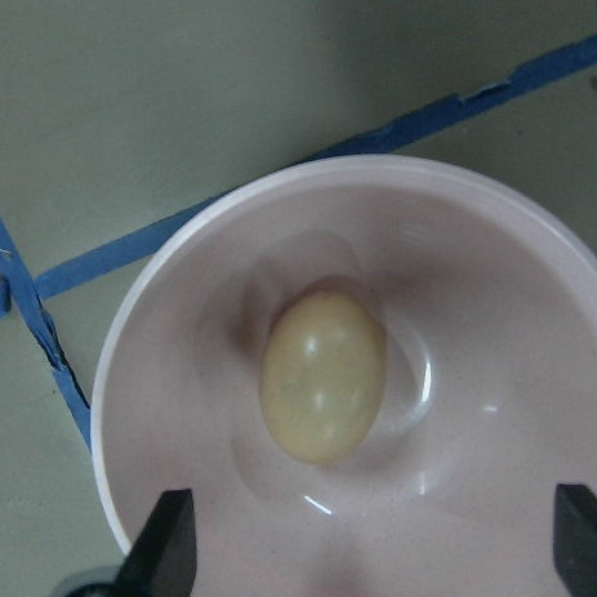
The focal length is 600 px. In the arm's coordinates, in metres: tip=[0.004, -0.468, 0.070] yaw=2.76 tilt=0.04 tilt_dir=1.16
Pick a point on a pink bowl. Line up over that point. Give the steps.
Pink bowl: at (526, 313)
Spot straight below the gripper: (360, 446)
Error right in the image ≈ 0.055 m
Error up in the image ≈ 0.043 m
Image right, in the arm's axes = (cos(yaw), sin(yaw)) = (cos(2.76), sin(2.76)) = (-0.928, 0.372)
Image up, in the arm's axes = (-sin(yaw), cos(yaw)) = (-0.372, -0.928)
Move = error right × image right + error up × image up = 0.055 × (-0.928, 0.372) + 0.043 × (-0.372, -0.928) = (-0.067, -0.019) m
New position = tip + move = (0.004, -0.468) + (-0.067, -0.019) = (-0.063, -0.487) m
Length of the move = √((-0.067)² + (-0.019)²) = 0.070 m
Lined up to begin with (within 0.02 m)? 0.070 ≥ 0.02, so no
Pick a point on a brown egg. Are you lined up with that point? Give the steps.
Brown egg: at (321, 378)
Spot straight below the gripper: (360, 446)
Error right in the image ≈ -0.013 m
Error up in the image ≈ 0.024 m
Image right, in the arm's axes = (cos(yaw), sin(yaw)) = (cos(2.76), sin(2.76)) = (-0.928, 0.372)
Image up, in the arm's axes = (-sin(yaw), cos(yaw)) = (-0.372, -0.928)
Move = error right × image right + error up × image up = -0.013 × (-0.928, 0.372) + 0.024 × (-0.372, -0.928) = (0.003, -0.027) m
New position = tip + move = (0.004, -0.468) + (0.003, -0.027) = (0.007, -0.495) m
Length of the move = √(0.003² + (-0.027)²) = 0.027 m
Lined up (within 0.02 m)? 0.027 ≥ 0.02, so no
